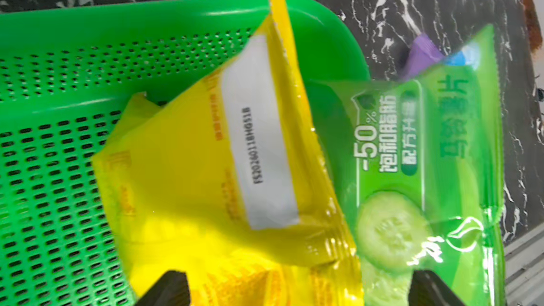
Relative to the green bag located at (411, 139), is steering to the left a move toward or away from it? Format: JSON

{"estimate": "away from"}

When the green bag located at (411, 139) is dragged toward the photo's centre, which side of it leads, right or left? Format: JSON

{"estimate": "left"}

